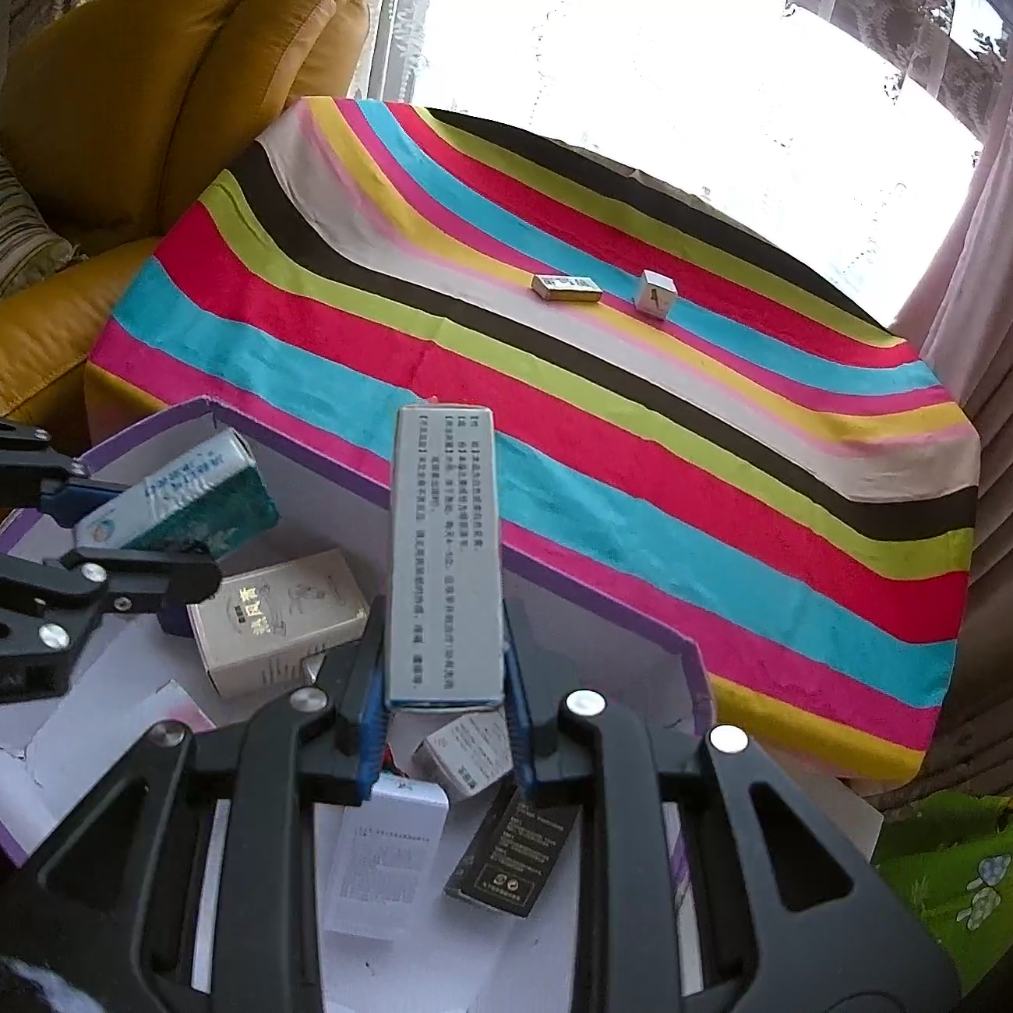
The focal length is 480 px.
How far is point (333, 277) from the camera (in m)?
0.406
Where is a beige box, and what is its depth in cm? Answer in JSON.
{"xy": [276, 615], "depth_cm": 22.3}
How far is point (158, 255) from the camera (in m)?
0.319
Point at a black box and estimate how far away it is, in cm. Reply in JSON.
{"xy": [512, 849], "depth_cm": 18.4}
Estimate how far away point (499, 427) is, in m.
0.318
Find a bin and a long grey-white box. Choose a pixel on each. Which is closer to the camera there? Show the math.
Bin: pixel (691, 663), depth ≈ 19.6 cm
Long grey-white box: pixel (446, 553), depth ≈ 10.2 cm
Depths: 10.2 < 19.6
Answer: long grey-white box
